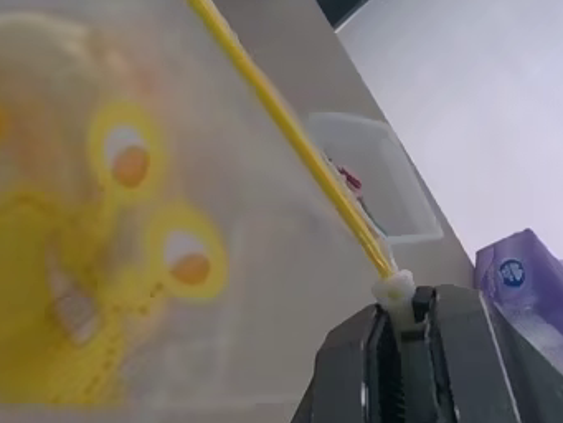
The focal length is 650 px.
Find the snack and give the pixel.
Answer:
(33, 205)

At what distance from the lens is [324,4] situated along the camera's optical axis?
0.903 m

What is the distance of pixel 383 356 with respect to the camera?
78mm

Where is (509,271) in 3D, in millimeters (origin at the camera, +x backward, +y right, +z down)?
(-565, 205, 54)

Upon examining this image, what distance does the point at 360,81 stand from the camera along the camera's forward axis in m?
0.654

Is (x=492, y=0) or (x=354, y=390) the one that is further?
(x=492, y=0)

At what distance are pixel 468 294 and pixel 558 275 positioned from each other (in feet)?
1.729

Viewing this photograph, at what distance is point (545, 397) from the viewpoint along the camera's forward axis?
0.203 feet

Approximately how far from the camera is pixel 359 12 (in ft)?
2.980

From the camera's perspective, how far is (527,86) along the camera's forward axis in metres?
0.784

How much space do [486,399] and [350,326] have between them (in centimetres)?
2.6

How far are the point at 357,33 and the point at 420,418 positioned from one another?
0.886 m

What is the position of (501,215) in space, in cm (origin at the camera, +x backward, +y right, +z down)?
(-80.5, 27.9, 0.5)

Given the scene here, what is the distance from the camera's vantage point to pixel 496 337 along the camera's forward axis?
0.070 metres

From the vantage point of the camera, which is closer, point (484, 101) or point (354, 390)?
point (354, 390)

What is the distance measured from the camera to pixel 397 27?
878 millimetres
